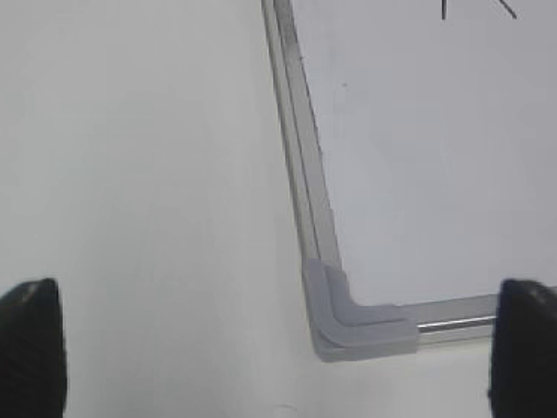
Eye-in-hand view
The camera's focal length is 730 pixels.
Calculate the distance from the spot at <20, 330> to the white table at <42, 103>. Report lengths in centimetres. About 38 centimetres
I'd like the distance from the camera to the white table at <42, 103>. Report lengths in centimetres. About 46 centimetres
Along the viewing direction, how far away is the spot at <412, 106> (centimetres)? About 43 centimetres
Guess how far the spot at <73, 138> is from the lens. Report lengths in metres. About 0.44 metres
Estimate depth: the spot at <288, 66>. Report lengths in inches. About 18 inches
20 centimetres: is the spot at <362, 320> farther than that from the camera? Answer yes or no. Yes
